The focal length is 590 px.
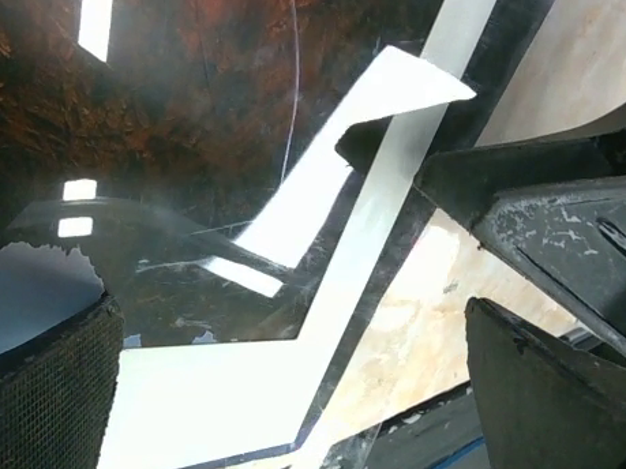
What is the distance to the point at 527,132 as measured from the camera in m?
0.266

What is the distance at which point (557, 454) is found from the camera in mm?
99

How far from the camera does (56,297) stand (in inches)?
5.40

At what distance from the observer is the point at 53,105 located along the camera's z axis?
0.383 ft

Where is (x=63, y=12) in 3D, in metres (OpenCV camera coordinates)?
(-0.048, -0.042, 0.110)

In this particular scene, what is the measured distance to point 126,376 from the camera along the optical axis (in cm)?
16.4

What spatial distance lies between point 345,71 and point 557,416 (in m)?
0.108

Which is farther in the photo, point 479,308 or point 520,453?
point 479,308

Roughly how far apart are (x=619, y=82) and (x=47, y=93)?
29.3 cm

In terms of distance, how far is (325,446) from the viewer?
0.891ft

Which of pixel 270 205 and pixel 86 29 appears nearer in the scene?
pixel 86 29

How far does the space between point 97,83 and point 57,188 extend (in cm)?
2.4

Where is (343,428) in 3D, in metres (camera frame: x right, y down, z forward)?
(0.014, 0.091, 0.276)

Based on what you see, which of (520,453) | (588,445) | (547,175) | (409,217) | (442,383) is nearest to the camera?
(588,445)

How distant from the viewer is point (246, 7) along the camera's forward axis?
137mm

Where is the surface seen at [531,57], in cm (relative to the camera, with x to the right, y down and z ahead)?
(8.7, -7.1, 23.9)

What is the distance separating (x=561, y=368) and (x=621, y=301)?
9.0cm

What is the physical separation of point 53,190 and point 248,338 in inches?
3.53

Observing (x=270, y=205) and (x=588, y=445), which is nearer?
(x=588, y=445)

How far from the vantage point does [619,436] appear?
0.080m

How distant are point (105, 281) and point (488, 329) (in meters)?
0.092

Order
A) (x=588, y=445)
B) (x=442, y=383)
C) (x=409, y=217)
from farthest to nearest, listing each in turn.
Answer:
(x=442, y=383) > (x=409, y=217) > (x=588, y=445)

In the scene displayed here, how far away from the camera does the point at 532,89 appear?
0.823ft
